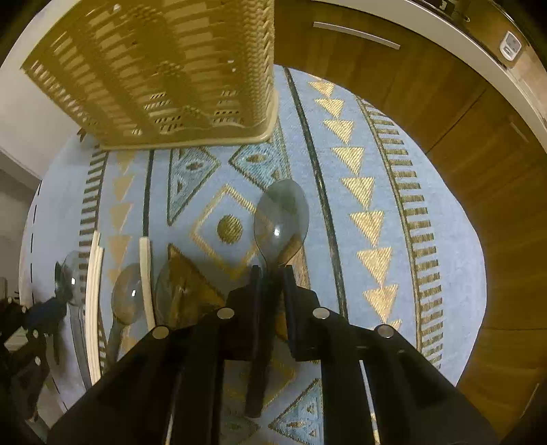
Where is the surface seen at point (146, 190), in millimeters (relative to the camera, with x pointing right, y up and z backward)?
(-104, 27, -149)

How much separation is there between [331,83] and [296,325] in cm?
21.3

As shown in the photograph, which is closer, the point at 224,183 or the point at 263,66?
the point at 263,66

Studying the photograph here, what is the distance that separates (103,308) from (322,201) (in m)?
0.201

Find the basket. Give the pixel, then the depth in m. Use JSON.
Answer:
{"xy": [164, 75], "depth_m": 0.085}

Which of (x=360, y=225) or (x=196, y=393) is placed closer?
(x=196, y=393)

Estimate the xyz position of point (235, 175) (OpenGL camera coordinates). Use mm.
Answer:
(-28, 35, -150)

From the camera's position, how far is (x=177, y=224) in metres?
0.142

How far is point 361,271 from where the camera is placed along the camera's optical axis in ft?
0.436

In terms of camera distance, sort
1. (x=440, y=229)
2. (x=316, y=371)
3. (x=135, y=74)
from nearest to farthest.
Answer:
(x=135, y=74), (x=316, y=371), (x=440, y=229)

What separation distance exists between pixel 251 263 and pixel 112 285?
12.0 centimetres

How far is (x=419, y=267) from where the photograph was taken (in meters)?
0.132

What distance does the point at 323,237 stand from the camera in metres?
0.139

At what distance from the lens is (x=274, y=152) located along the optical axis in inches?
6.06

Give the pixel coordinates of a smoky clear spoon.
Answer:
(281, 215)

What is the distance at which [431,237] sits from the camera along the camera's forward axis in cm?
13.7

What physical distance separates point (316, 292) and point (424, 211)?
0.369ft

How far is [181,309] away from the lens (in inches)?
5.02

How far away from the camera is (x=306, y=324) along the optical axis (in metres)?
0.076
